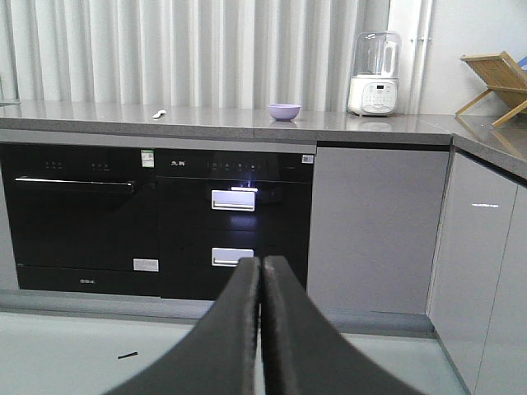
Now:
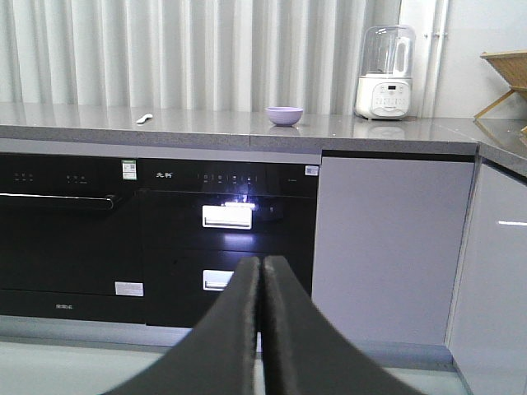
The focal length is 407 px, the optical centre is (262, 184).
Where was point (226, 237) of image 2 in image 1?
[232, 218]
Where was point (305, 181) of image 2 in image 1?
[302, 168]
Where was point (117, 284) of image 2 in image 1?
[135, 260]
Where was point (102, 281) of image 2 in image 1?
[122, 257]
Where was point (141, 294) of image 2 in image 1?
[156, 269]
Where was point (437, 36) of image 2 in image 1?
[422, 41]
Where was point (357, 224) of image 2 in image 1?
[348, 206]
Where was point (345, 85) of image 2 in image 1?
[339, 84]
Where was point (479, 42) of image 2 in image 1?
[460, 46]
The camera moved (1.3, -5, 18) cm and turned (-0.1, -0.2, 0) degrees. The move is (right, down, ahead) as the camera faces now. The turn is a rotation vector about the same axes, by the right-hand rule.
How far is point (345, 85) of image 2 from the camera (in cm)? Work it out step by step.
In image 1: (339, 84)
Lens distortion: small
Without the rotation = (339, 84) rotated by (0.1, 0.2, 0) degrees = (341, 83)
Disparity in x = 341 − 345 = -4 px, too small to triangulate
Depth ≈ 183.0 cm
